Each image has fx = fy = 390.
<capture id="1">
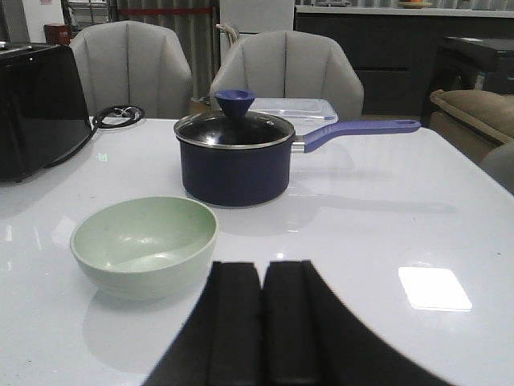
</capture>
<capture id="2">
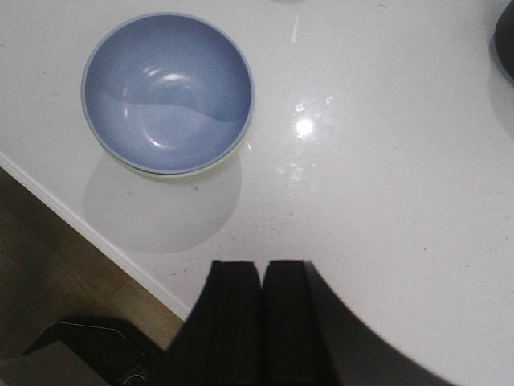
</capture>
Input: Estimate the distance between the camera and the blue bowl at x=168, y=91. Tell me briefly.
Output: 37.3 cm.
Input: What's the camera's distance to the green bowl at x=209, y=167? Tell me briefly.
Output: It's roughly 31.3 cm from the lens.
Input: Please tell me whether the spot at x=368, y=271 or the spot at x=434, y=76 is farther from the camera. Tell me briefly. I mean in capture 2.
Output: The spot at x=434, y=76 is the more distant one.
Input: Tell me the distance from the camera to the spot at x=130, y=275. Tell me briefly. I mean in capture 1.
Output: I'd estimate 32.6 cm.
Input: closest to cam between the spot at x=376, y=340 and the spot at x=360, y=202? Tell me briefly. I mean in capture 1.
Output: It's the spot at x=376, y=340.
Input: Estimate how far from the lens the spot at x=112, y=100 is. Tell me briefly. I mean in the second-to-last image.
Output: Roughly 152.1 cm.
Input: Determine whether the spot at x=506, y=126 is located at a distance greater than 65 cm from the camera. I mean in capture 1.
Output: Yes.
